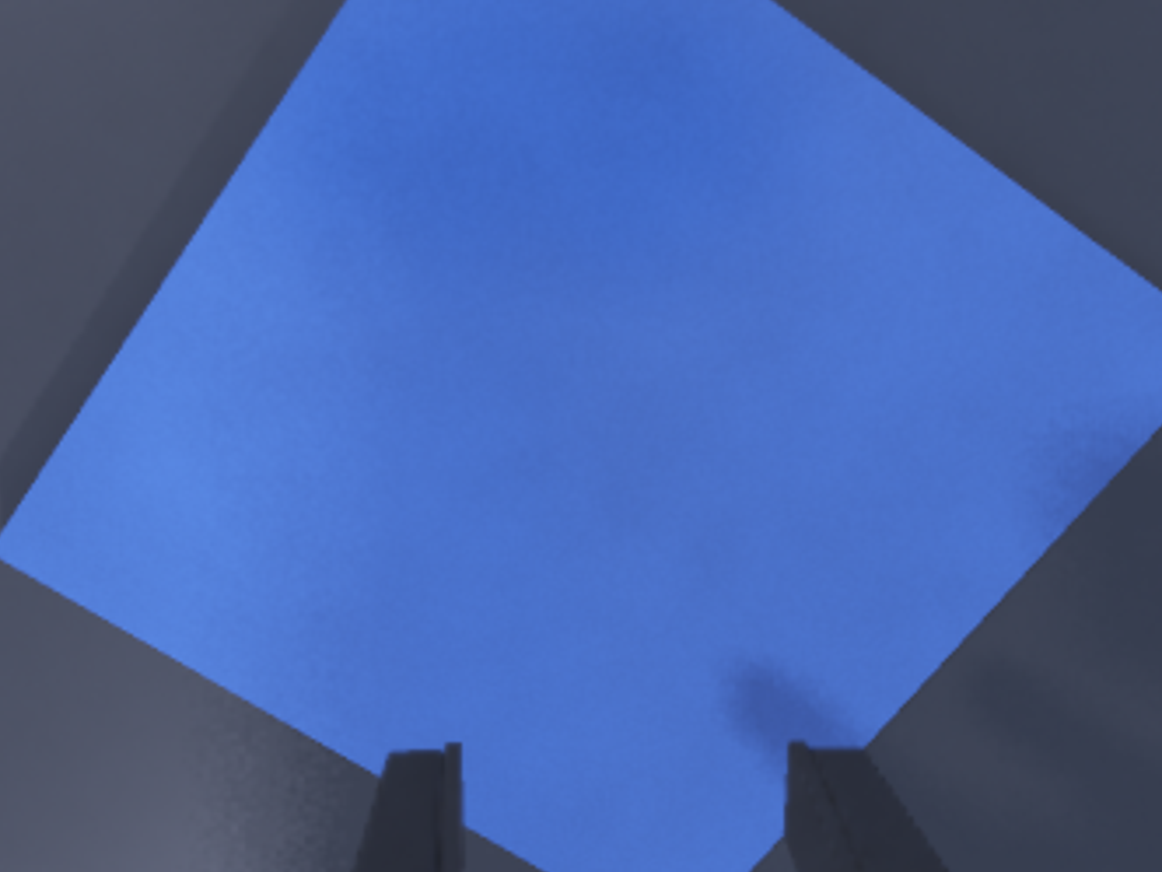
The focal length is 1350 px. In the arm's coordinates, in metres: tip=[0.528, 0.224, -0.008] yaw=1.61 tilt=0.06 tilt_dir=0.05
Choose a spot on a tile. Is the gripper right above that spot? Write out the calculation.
Tile: pixel (596, 390)
Going straight down, the gripper lands at: (566, 427)
Offset right in the picture ≈ 0.003 m
Offset up in the picture ≈ 0.005 m
Picture right, in the arm's axes = (cos(yaw), sin(yaw)) = (cos(1.61), sin(1.61)) = (-0.039, 0.999)
Picture up, in the arm's axes = (-sin(yaw), cos(yaw)) = (-0.999, -0.039)
Move = offset right × picture right + offset up × picture up = 0.003 × (-0.039, 0.999) + 0.005 × (-0.999, -0.039) = (-0.005, 0.003) m
Goal = tip + move = (0.528, 0.224) + (-0.005, 0.003) = (0.523, 0.227) m
Length of the move = √((-0.005)² + 0.003²) = 0.006 m
Lined up (within 0.02 m)? 0.006 < 0.02, so yes
